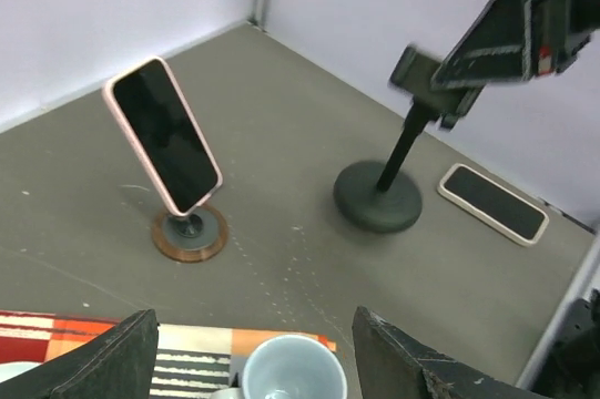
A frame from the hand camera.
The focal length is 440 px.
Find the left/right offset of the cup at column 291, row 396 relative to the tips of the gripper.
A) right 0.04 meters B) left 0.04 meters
A
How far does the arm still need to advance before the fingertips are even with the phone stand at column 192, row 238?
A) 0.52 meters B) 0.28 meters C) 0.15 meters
B
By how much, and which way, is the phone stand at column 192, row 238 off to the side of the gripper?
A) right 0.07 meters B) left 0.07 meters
B
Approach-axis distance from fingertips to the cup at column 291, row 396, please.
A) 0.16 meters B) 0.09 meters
B
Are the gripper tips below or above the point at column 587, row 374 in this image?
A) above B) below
A
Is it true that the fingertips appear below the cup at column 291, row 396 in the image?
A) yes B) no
B
